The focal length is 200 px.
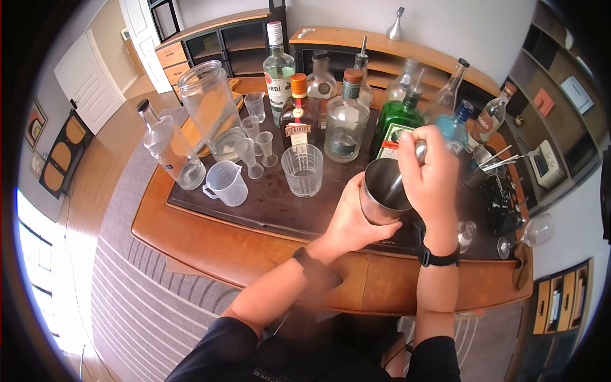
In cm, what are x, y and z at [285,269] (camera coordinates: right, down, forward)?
(-5.6, 12.9, 31.4)

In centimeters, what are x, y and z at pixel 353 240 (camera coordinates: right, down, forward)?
(5.6, 7.2, 29.4)

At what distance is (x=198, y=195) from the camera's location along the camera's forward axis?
0.447m

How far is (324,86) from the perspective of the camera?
1.386ft

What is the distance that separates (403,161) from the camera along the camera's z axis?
20.7cm

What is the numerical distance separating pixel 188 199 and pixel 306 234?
328mm

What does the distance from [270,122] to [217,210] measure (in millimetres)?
308

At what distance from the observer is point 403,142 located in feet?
0.667

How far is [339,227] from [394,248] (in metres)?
0.159

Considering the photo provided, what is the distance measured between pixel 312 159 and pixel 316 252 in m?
0.209

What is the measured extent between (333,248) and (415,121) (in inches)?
11.64

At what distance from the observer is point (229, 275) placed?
1.183 feet

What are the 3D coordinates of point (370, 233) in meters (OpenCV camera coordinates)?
(0.080, 0.061, 0.292)

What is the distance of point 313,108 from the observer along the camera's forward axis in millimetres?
400

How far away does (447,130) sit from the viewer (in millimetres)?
344

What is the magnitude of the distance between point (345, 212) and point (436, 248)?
149mm

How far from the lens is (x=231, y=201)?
0.425 metres

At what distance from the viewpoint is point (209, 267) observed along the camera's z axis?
0.362 metres
